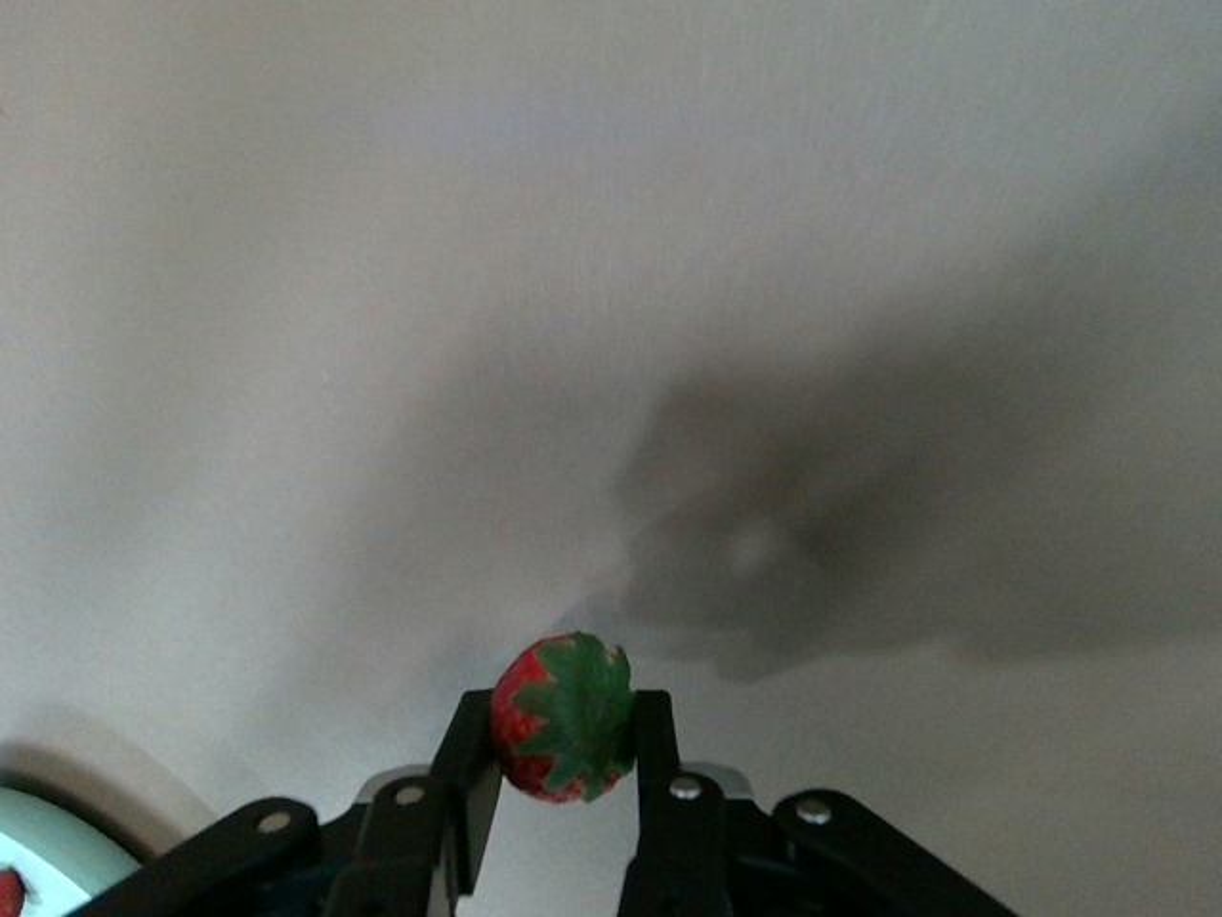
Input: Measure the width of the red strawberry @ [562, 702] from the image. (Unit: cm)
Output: 2.6cm
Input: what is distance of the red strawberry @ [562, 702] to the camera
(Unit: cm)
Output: 13.6cm
